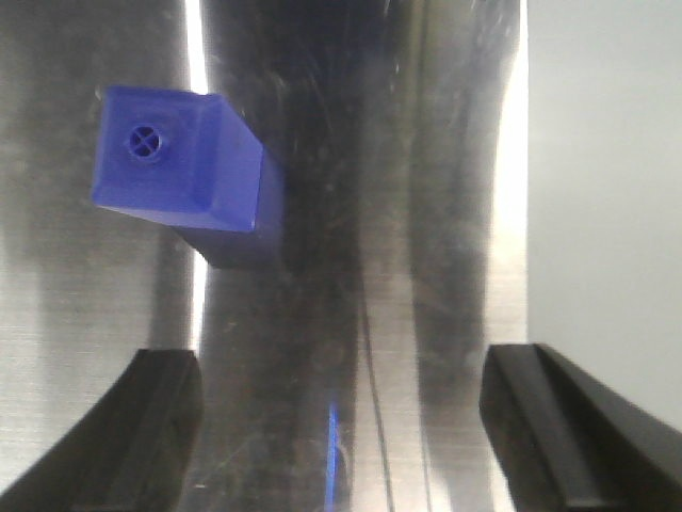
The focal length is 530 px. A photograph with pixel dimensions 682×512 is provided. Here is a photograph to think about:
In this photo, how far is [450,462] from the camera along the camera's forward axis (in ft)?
0.803

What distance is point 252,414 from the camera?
253mm

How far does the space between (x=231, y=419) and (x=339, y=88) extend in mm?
171

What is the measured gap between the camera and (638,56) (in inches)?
39.46

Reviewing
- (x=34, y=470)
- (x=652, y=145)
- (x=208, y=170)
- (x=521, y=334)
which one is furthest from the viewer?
(x=652, y=145)

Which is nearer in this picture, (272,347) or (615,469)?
(615,469)

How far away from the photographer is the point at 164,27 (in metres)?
0.278

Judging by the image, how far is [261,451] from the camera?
9.88 inches

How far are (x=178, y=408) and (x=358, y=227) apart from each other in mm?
169

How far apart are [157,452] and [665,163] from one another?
3.627ft

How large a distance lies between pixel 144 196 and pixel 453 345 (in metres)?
0.152

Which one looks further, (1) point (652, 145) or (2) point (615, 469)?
(1) point (652, 145)

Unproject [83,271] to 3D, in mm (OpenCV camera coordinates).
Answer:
(-129, 17, 266)

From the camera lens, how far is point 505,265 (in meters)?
0.251

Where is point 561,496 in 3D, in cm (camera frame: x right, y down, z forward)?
(3.1, 3.7, 7.6)

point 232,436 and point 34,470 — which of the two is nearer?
point 34,470

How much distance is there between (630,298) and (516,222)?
0.825 m

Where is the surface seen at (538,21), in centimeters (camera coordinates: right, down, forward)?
(9.8, -10.7, 26.4)

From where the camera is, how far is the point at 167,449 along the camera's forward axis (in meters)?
0.090

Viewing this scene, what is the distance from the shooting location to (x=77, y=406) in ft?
0.849

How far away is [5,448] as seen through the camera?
0.258 m

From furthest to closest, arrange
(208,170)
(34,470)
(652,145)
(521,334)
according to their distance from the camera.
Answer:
1. (652,145)
2. (521,334)
3. (208,170)
4. (34,470)

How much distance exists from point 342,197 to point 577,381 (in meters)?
0.178
